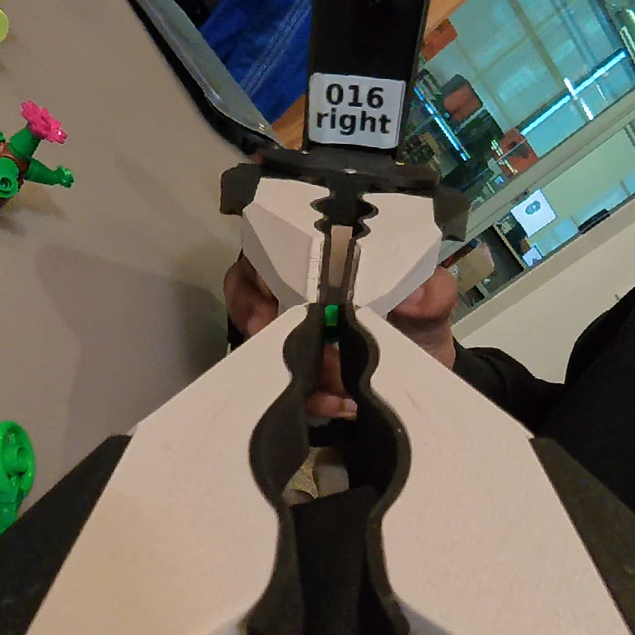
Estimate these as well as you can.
the spot at (576, 309) camera range = 311 cm
distance camera to the spot at (29, 371) = 19 cm
range to the pink flower at (44, 122) = 22 cm
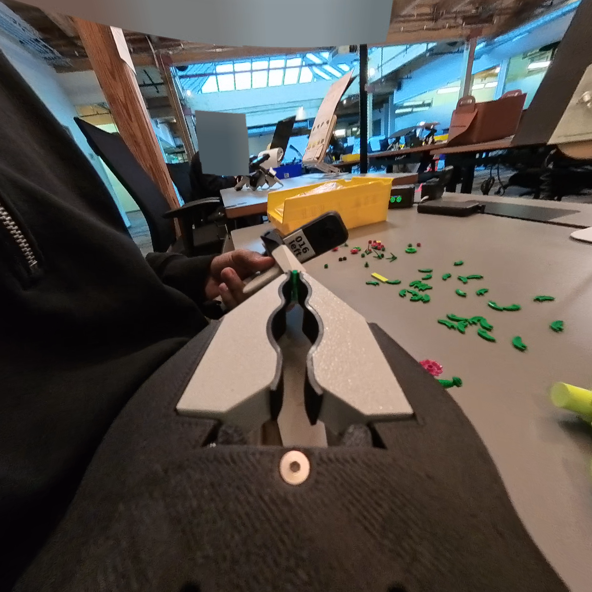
the grey table at (480, 243) camera range = 44 cm
distance camera to the spot at (121, 65) = 141 cm
range to the spot at (11, 585) = 11 cm
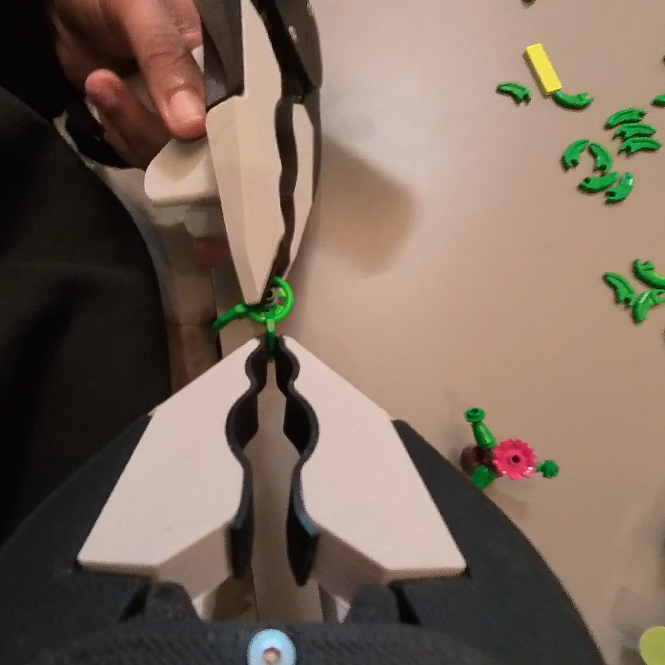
the beige table at (445, 257) camera range = 23 cm
distance camera to the spot at (484, 218) = 23 cm
range to the spot at (362, 440) = 9 cm
